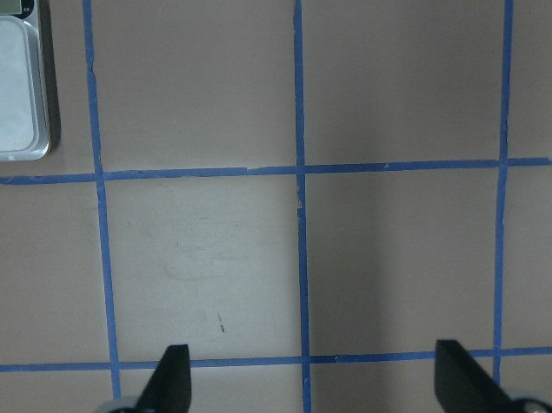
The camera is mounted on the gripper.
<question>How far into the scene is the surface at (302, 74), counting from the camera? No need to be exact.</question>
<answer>It's about 47 centimetres away.</answer>
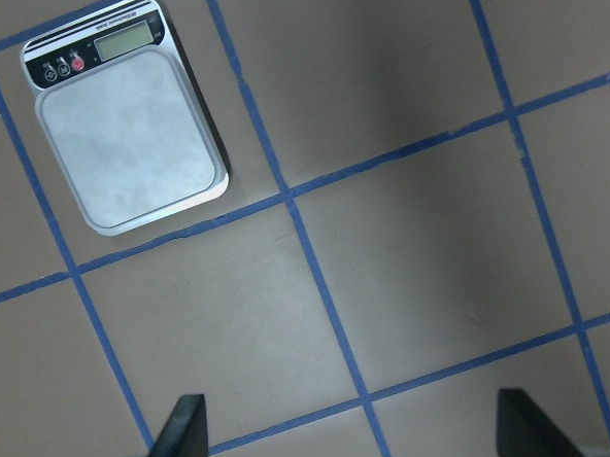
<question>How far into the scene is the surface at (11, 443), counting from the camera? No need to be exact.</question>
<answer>It's about 53 centimetres away.</answer>
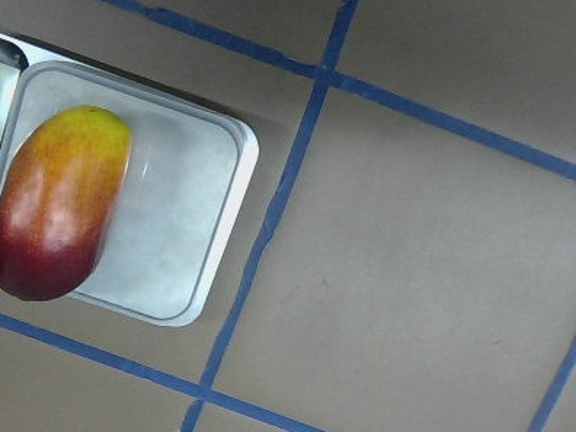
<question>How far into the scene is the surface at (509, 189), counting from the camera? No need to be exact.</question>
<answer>It's about 46 centimetres away.</answer>
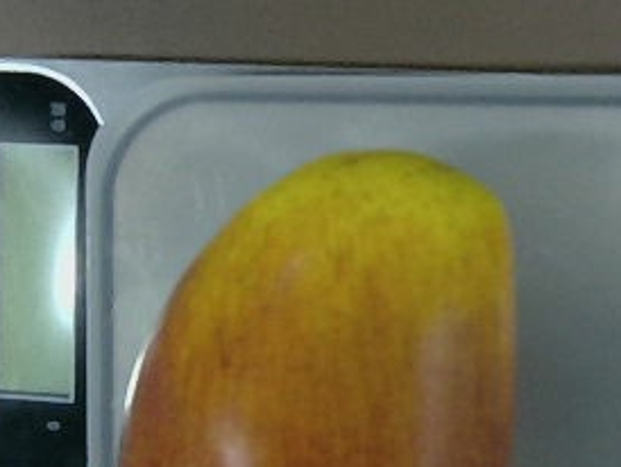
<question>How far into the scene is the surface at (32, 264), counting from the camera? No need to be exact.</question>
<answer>It's about 22 centimetres away.</answer>
